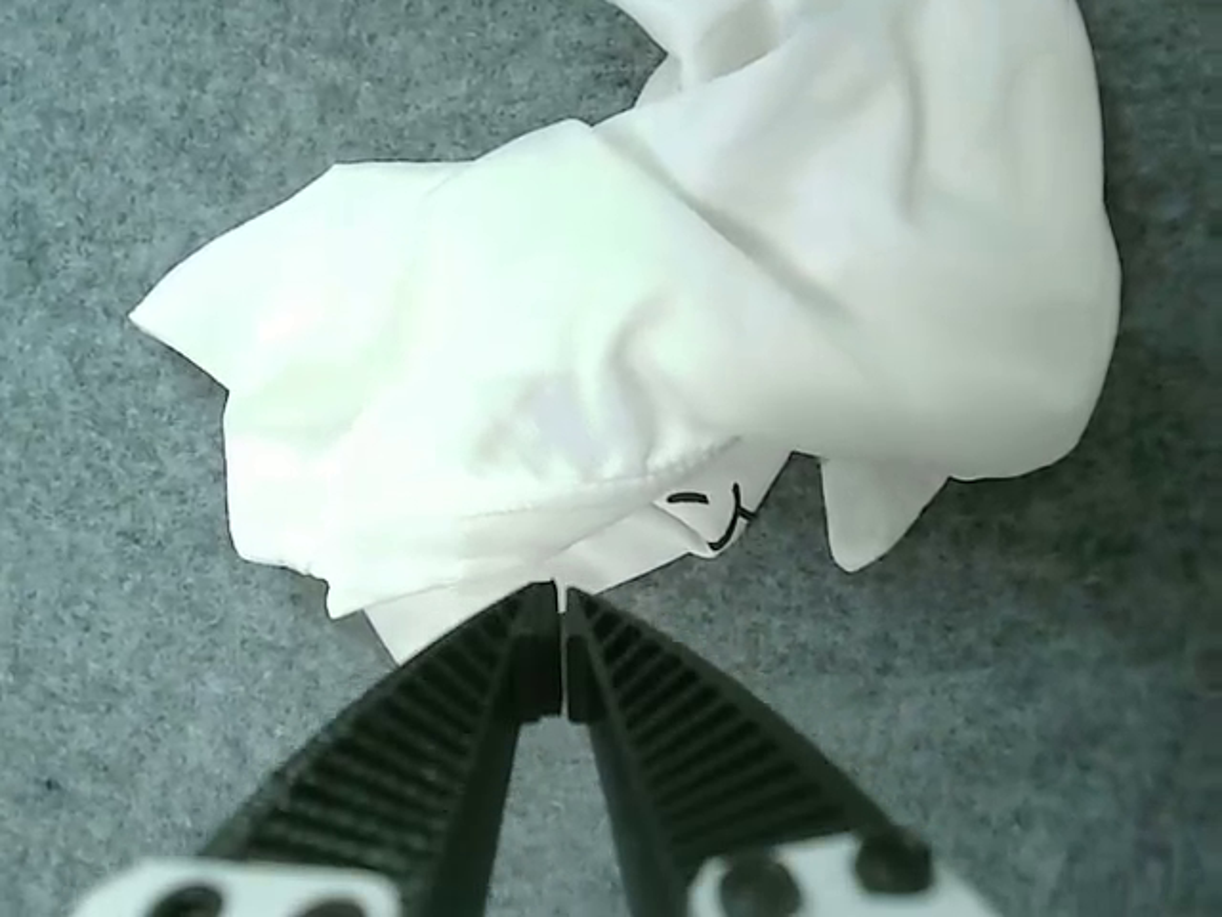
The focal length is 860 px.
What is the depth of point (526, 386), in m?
0.186
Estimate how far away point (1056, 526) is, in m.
0.206
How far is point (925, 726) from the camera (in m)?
0.211
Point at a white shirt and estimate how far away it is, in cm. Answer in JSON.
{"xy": [631, 325], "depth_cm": 17.5}
